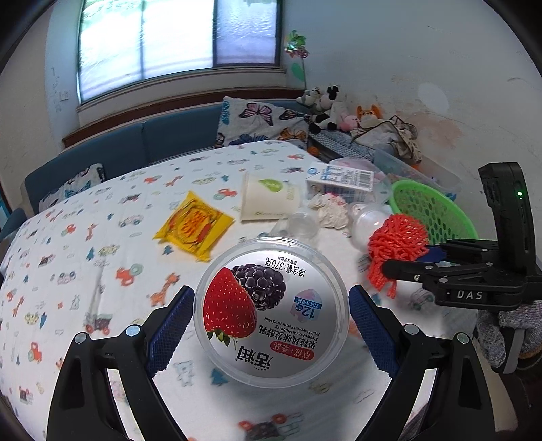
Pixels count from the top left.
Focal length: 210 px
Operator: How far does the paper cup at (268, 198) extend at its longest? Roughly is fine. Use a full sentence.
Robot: The length of the paper cup at (268, 198) is about 8 centimeters.
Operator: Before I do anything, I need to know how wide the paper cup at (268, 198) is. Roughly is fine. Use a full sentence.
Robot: From the image, the width of the paper cup at (268, 198) is estimated at 6 centimeters.
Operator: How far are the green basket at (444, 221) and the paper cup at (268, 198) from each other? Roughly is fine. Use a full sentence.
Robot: As the crow flies, the green basket at (444, 221) to the paper cup at (268, 198) is 50 centimeters.
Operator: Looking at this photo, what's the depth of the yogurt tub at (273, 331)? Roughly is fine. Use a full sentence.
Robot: From the viewpoint of this photo, the yogurt tub at (273, 331) is 10 centimeters away.
